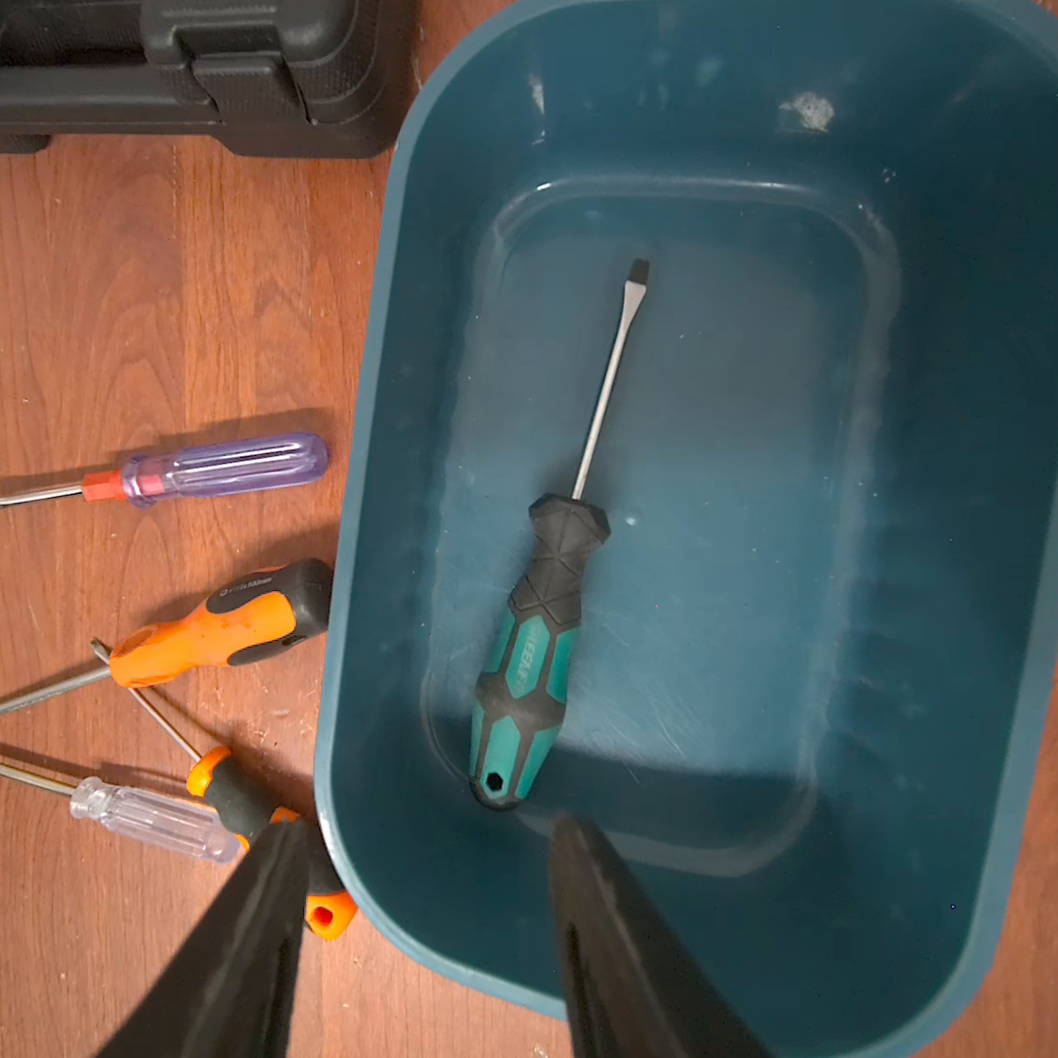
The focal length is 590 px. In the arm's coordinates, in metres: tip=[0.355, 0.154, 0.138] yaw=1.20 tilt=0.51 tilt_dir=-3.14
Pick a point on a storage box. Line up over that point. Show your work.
Storage box: at (376, 441)
Spot straight below the gripper: (505, 695)
Offset right in the picture ~ -0.033 m
Offset up in the picture ~ 0.072 m
Picture right, in the arm's axes = (cos(yaw), sin(yaw)) = (cos(1.20), sin(1.20)) = (0.362, 0.932)
Picture up, in the arm's axes = (-sin(yaw), cos(yaw)) = (-0.932, 0.362)
Move = offset right * picture right + offset up * picture up = -0.033 * (0.362, 0.932) + 0.072 * (-0.932, 0.362) = (-0.079, -0.005) m
Goal = tip + move = (0.355, 0.154) + (-0.079, -0.005) = (0.276, 0.149) m
Distance to move = sqrt((-0.079)**2 + (-0.005)**2) = 0.079 m
Lined up before the move (within 0.02 m)? 0.079 >= 0.02, so no
